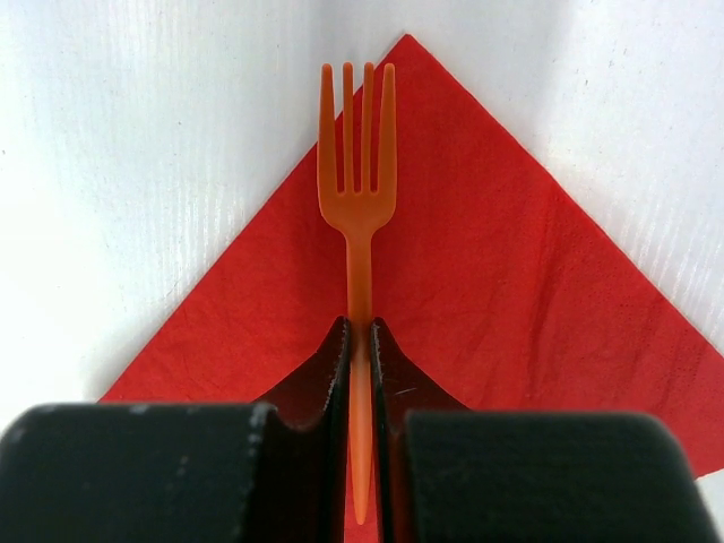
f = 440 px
<question>Estimate the distance from the camera to the point at <386, 182>. Report lengths in inches.</question>
<answer>5.3 in.</answer>
<question>Report the point-to-point distance between the point at <106, 148> and the point at <365, 173>. Report lengths in inches.</question>
<answer>3.5 in.</answer>
<question>Please compute the straight-line distance between the point at <640, 293> and the point at <576, 65>. Report lengths in inches.</question>
<answer>3.1 in.</answer>
